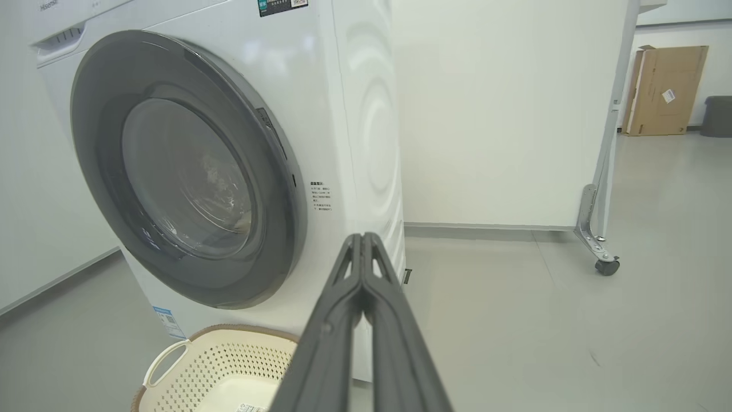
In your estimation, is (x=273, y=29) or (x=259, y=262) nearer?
(x=273, y=29)

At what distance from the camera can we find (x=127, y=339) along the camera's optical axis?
81.0 cm

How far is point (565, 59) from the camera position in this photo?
2.614 ft

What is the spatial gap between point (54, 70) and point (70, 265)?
1.021 meters

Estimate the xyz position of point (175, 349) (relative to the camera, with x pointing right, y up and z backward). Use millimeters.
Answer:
(-396, -304, -584)

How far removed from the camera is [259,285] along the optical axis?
47.5cm

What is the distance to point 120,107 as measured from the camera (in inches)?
18.21

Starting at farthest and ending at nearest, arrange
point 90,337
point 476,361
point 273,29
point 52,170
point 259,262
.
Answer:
1. point 52,170
2. point 90,337
3. point 476,361
4. point 259,262
5. point 273,29

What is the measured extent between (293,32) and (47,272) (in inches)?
54.53

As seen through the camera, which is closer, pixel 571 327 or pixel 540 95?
pixel 571 327

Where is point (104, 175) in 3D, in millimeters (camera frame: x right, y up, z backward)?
(-493, 56, -523)

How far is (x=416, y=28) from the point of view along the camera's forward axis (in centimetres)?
85.4

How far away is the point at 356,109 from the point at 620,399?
0.727 m

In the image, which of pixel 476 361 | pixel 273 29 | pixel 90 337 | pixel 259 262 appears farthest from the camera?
pixel 90 337

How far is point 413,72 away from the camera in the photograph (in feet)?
2.970

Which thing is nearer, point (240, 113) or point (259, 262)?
point (240, 113)

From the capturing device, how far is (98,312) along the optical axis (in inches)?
37.16

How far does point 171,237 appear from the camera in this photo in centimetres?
57.4

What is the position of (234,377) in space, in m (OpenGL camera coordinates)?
(-0.294, -0.393, -0.637)

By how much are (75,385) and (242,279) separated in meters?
0.635

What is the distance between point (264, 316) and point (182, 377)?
0.204m

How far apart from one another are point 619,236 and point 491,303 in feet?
2.093

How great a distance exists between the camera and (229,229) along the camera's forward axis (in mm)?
560
